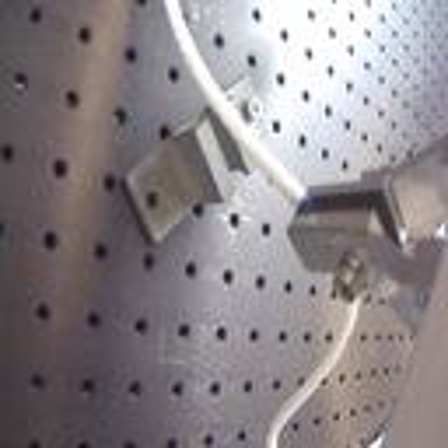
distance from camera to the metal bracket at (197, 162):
6.8 inches
